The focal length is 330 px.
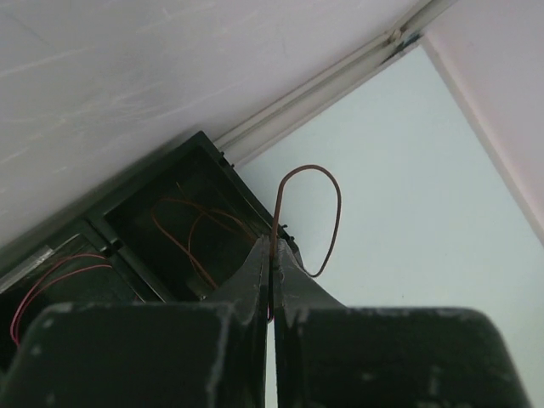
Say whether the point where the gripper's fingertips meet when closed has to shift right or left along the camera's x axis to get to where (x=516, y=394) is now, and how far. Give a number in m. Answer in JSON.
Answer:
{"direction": "right", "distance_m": 0.023}

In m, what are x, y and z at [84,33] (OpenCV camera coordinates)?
(-0.062, -0.056, 0.107)

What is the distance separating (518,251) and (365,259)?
259 millimetres

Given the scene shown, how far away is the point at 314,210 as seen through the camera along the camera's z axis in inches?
15.87

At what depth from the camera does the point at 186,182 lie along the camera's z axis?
0.36 m

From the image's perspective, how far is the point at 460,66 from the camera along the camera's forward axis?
1.572 ft

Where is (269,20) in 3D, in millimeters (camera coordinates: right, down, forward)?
(-3, -106, 188)

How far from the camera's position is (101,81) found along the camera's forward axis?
13.9 centimetres

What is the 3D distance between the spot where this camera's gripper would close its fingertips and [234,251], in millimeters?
226

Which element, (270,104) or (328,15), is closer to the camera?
(328,15)

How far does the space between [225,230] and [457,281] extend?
328mm

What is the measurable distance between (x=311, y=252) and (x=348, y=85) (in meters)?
0.23

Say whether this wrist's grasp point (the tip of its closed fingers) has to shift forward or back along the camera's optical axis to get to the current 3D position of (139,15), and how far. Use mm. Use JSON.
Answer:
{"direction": "back", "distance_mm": 33}

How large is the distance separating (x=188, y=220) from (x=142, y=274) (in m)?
0.10

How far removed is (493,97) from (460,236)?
20.3 cm

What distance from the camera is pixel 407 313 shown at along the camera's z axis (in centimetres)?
3.4

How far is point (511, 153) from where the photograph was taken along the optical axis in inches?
19.34

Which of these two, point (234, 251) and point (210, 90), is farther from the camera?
point (234, 251)

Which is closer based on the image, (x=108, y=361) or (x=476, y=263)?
(x=108, y=361)

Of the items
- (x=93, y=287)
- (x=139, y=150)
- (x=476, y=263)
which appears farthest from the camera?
(x=476, y=263)

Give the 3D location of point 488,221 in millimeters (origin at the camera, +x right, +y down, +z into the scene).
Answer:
(310, 21, 477)

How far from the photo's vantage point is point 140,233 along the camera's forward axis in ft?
1.12

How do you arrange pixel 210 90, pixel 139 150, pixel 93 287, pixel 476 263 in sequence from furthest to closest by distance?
1. pixel 476 263
2. pixel 93 287
3. pixel 139 150
4. pixel 210 90

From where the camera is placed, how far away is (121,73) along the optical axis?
0.471 feet

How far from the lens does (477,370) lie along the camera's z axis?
0.03 metres

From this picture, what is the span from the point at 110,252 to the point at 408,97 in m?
0.41

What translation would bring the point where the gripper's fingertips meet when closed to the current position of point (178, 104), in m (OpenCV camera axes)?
(-0.063, -0.087, 0.075)
